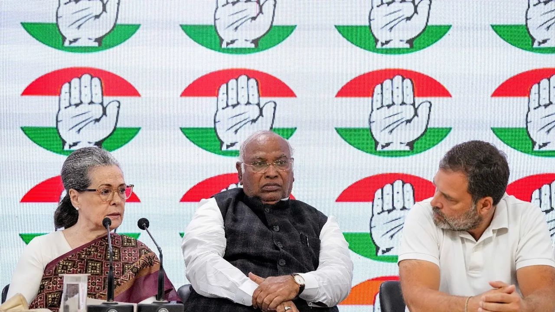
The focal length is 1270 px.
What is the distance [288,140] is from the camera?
291 inches

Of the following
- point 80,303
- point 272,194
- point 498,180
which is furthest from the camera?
point 272,194

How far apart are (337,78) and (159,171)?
1.17 m

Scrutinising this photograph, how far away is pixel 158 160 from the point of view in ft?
24.0

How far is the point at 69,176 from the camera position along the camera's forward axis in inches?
237

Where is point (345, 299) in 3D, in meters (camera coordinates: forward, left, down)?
(7.46, -0.40, 0.84)

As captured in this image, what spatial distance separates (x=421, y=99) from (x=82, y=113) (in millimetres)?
1956

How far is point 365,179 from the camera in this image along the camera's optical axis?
24.3ft

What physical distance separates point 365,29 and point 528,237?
2.51 m

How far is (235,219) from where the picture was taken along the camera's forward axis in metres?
6.30

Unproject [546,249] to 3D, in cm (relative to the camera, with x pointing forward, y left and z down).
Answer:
(518, -109, 38)

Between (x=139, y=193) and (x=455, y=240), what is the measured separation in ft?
8.16

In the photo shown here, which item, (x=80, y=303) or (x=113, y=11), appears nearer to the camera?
(x=80, y=303)

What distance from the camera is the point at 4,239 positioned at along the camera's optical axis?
7273mm

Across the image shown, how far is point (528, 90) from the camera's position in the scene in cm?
745

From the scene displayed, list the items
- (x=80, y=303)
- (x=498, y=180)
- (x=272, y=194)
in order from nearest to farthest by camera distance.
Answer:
(x=80, y=303), (x=498, y=180), (x=272, y=194)

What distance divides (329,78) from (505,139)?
42.9 inches

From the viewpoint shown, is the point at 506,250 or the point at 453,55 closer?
the point at 506,250

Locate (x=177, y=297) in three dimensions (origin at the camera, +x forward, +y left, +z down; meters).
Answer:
(5.73, 0.45, 0.64)

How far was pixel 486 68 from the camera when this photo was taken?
743cm

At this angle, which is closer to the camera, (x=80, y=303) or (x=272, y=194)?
(x=80, y=303)

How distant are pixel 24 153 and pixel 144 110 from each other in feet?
2.37

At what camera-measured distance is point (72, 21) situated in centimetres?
726
